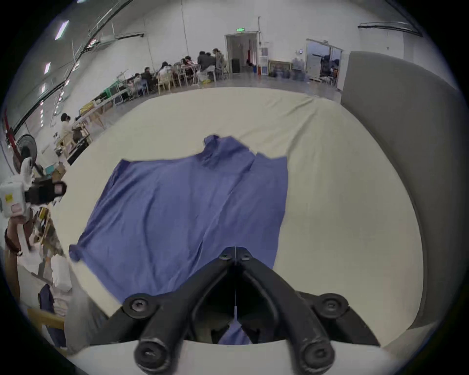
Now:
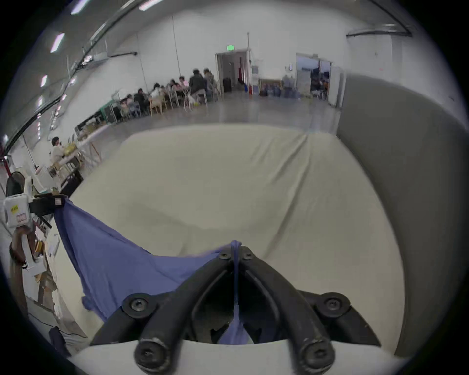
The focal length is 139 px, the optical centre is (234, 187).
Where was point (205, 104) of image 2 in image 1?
[214, 81]
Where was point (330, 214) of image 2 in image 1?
[335, 141]
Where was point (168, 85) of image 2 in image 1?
[176, 64]
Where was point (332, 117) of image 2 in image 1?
[340, 101]
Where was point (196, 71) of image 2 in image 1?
[202, 53]
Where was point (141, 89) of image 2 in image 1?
[148, 68]
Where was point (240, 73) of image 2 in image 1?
[249, 55]
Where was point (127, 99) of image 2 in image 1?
[134, 78]
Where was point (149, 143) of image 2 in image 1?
[167, 101]
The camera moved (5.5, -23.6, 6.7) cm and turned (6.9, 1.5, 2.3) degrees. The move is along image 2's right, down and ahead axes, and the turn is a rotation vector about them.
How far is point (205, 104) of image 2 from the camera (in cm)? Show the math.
Same point in image 1: (214, 81)
Lens distortion: too large to triangulate
Estimated depth: about 416.1 cm
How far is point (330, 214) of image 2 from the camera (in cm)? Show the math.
Same point in image 1: (335, 141)
Lens distortion: too large to triangulate
Estimated depth: about 39.5 cm
